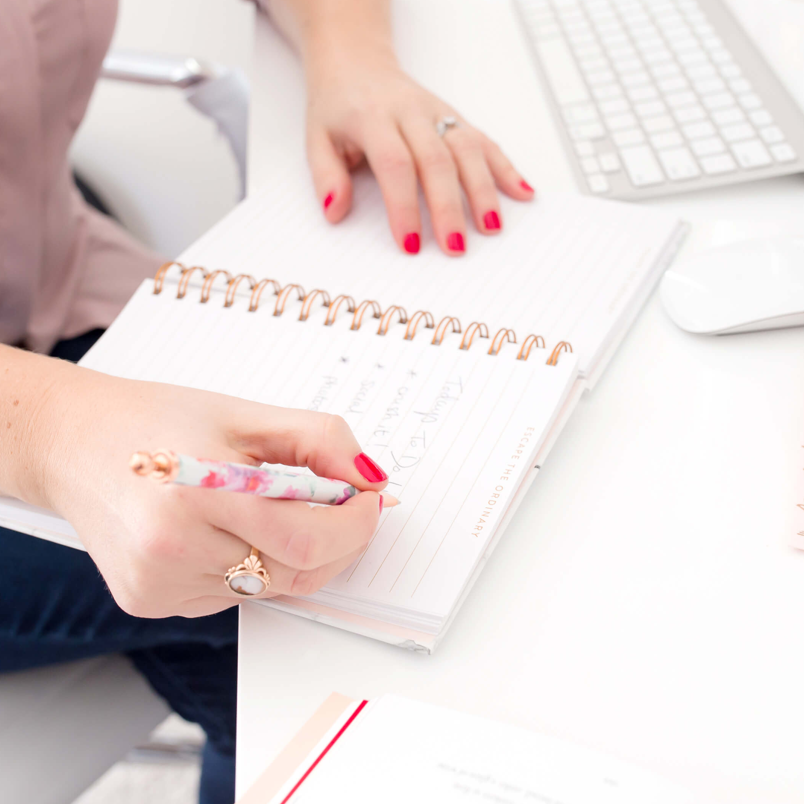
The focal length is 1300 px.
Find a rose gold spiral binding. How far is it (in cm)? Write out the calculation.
Position in the image: (349, 306)
Edges: (156, 273), (570, 351)
Apparent size = √((570 - 156)² + (351 - 273)²) = 421 px
Real size ≈ 18.7 cm
Distance = focal length × real size / apparent size = 1300 × 18.7 / 421 = 57.7 cm
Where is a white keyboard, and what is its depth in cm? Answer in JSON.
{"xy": [664, 87], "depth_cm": 74.2}
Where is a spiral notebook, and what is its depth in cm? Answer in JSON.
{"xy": [392, 368], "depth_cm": 55.4}
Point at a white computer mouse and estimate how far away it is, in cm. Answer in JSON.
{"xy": [781, 285], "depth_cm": 59.7}
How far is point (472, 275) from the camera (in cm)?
62.0
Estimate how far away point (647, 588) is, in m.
0.492
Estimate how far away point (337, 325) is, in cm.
57.9
